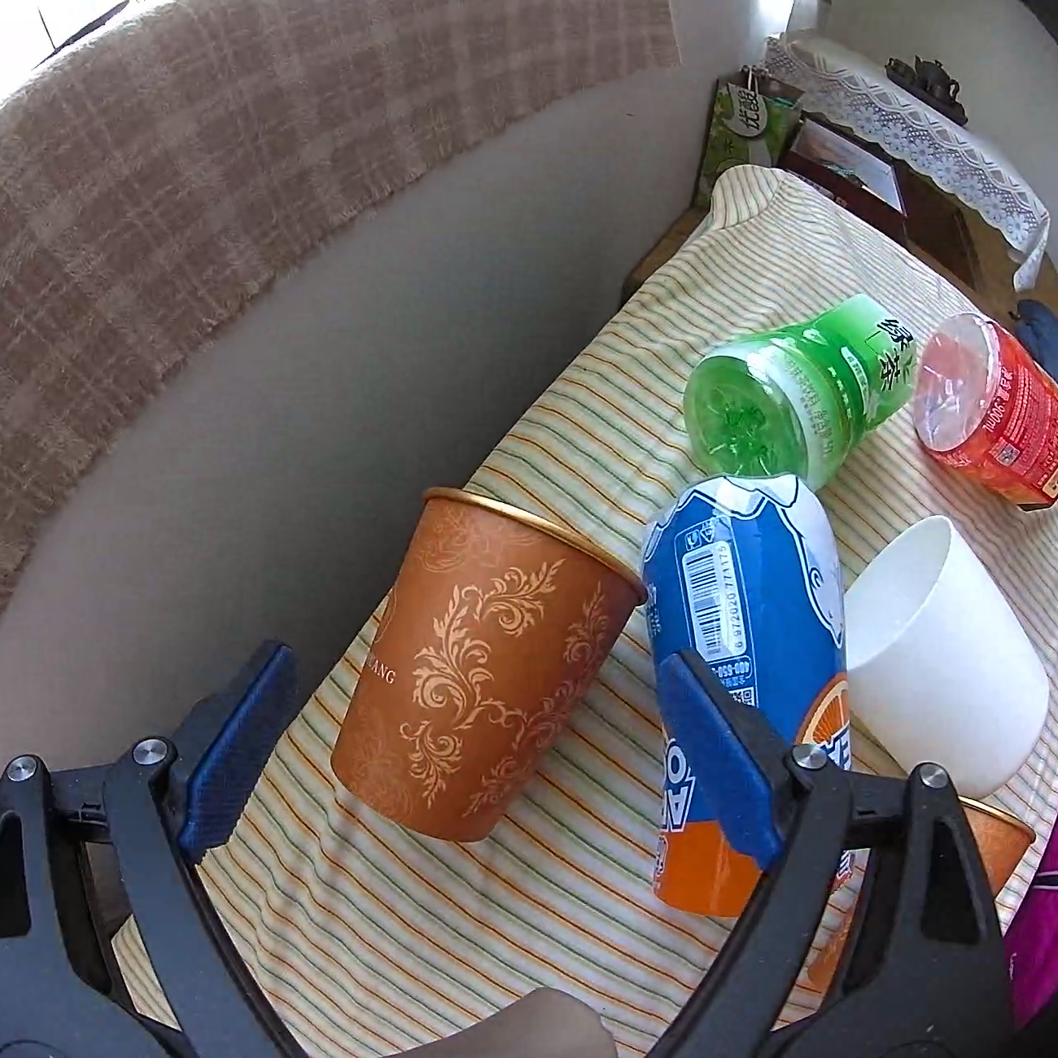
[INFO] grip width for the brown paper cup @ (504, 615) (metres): 0.053
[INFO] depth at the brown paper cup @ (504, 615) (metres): 0.113
